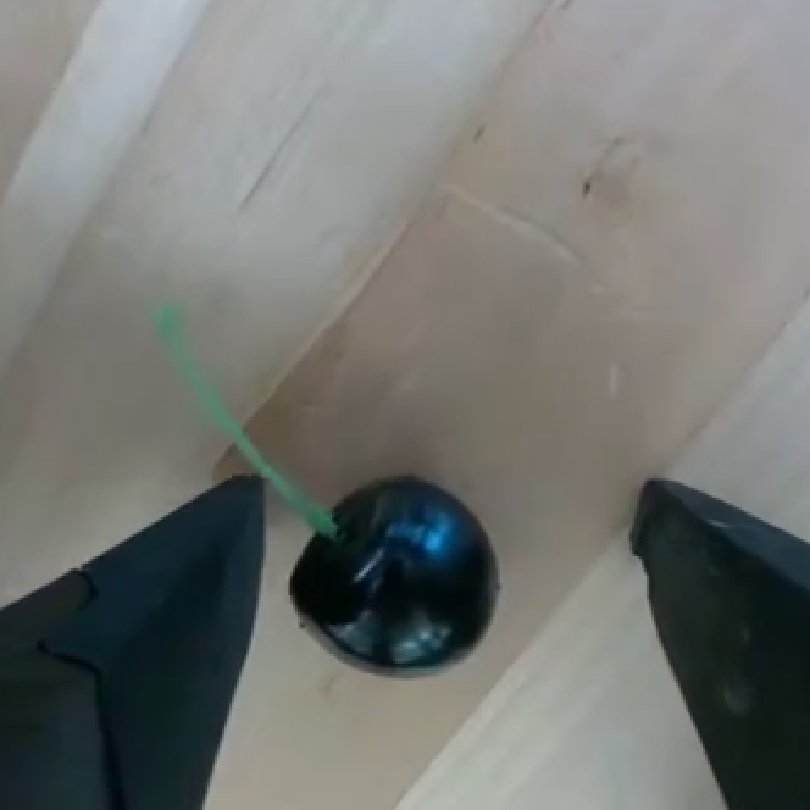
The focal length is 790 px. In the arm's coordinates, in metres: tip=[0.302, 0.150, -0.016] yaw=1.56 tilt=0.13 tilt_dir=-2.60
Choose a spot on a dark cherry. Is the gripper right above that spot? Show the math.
Dark cherry: pixel (394, 572)
Where the gripper would land: (448, 516)
Error right in the picture ≈ -0.007 m
Error up in the picture ≈ 0.002 m
Picture right, in the arm's axes = (cos(yaw), sin(yaw)) = (cos(1.56), sin(1.56)) = (0.011, 1.000)
Picture up, in the arm's axes = (-sin(yaw), cos(yaw)) = (-1.000, 0.011)
Move = error right * picture right + error up * picture up = -0.007 * (0.011, 1.000) + 0.002 * (-1.000, 0.011) = (-0.002, -0.007) m
Goal = tip + move = (0.302, 0.150) + (-0.002, -0.007) = (0.300, 0.143) m
Length of the move = sqrt((-0.002)^2 + (-0.007)^2) = 0.007 m
Lined up (within 0.02 m)? 0.007 < 0.02, so yes
